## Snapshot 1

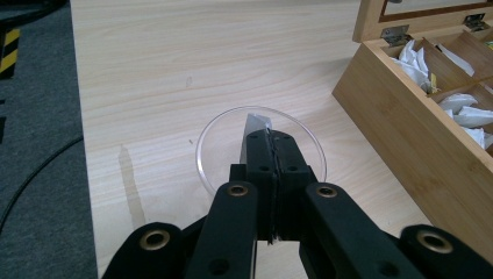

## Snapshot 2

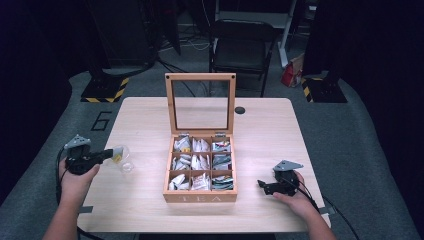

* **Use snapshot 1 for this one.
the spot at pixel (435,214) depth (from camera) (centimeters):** 23
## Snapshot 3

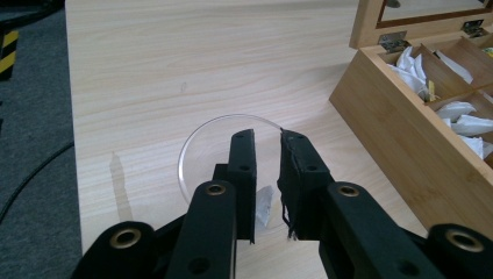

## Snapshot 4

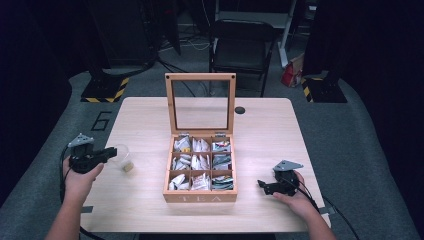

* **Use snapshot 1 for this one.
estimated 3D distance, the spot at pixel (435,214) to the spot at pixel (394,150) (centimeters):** 7
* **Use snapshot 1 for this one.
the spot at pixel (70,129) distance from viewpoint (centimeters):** 97
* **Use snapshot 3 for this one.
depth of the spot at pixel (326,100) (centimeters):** 31
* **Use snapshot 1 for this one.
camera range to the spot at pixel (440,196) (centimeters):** 22
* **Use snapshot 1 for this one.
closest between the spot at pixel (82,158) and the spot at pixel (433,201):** spot at pixel (433,201)
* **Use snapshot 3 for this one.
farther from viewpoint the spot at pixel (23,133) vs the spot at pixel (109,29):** spot at pixel (23,133)
